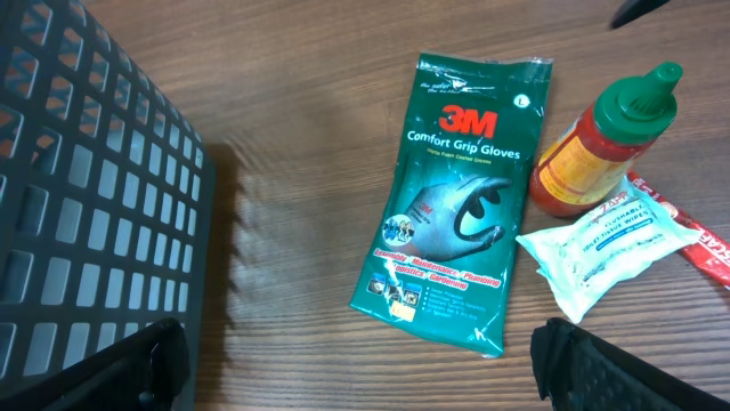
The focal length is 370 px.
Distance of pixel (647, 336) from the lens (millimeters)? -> Its depth is about 310 millimeters.
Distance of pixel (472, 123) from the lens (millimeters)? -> Its depth is about 379 millimeters.
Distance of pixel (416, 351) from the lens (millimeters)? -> Its depth is about 338 millimeters.
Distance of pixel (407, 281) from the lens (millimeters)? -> Its depth is about 339 millimeters.
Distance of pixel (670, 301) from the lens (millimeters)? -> Its depth is about 314 millimeters.
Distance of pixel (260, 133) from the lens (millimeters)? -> Its depth is about 442 millimeters.
